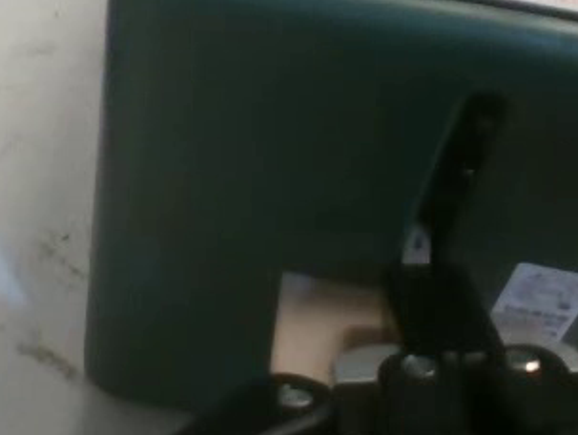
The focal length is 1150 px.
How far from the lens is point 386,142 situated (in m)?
0.20

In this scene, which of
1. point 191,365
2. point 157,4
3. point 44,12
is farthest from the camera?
point 44,12

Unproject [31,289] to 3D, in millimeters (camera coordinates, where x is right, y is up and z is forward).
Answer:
(-71, -20, 317)

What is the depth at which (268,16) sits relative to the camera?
0.18 m

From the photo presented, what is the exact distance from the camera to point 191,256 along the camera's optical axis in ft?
0.78

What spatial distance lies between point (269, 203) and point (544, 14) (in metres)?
0.06

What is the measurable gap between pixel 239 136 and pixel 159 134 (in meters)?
0.01

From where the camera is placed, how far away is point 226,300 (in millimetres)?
249

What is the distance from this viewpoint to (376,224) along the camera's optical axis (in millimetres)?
220

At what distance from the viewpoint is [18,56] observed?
14.32 inches

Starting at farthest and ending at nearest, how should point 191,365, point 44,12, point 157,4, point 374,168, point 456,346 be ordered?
point 44,12
point 191,365
point 374,168
point 157,4
point 456,346

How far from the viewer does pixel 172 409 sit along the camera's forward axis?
0.990 feet

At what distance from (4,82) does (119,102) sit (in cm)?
16.7

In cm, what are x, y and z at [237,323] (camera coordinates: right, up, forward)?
(-1.1, -2.3, 25.7)

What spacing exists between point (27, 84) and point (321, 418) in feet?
0.81

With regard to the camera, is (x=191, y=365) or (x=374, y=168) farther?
(x=191, y=365)

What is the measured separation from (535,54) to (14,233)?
187mm

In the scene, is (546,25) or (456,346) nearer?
(456,346)

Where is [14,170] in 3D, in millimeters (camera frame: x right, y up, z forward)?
(-81, 14, 338)

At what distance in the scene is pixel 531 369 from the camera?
14.5cm

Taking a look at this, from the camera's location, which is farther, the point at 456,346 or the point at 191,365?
the point at 191,365

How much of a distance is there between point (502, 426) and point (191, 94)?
0.08 metres

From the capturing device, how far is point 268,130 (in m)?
0.20
